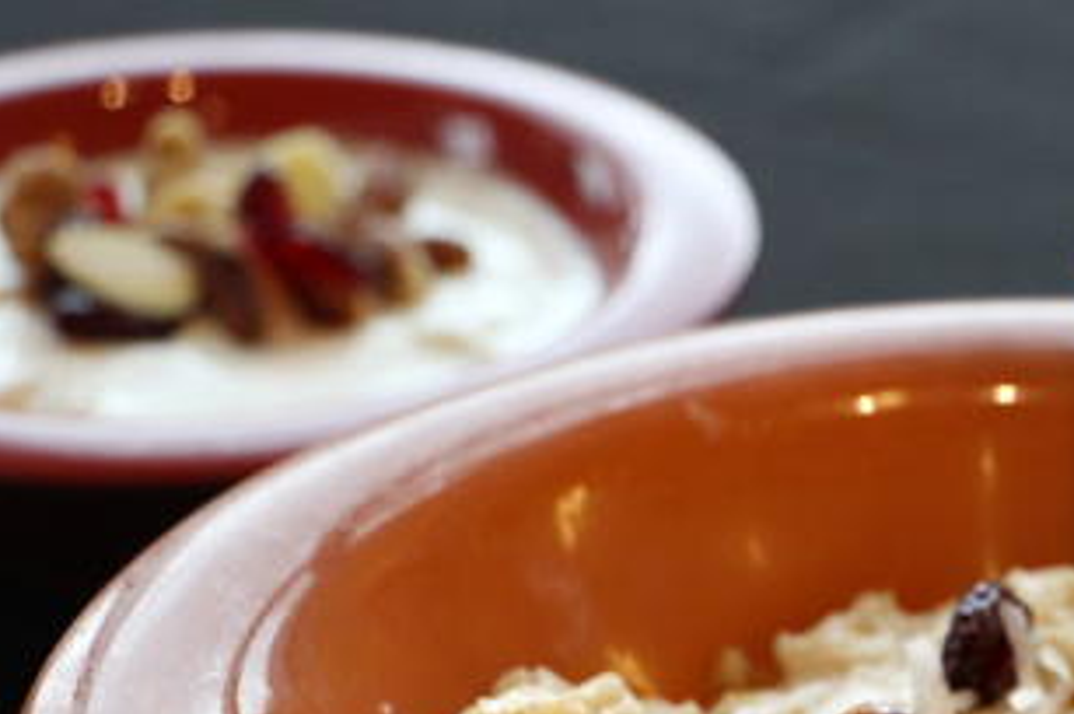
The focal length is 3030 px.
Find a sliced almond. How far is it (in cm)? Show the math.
Position in the image: (127, 267)
Edges: (47, 239), (201, 299)
Apparent span = √((201 - 47)² + (299 - 239)²) = 165 px
True span ≈ 2.0 cm
Depth = focal length × true span / apparent span = 3030 × 2.0 / 165 = 36.7 cm
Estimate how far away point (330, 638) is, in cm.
24.1
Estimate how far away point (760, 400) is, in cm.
27.4
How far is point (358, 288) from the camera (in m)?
0.367
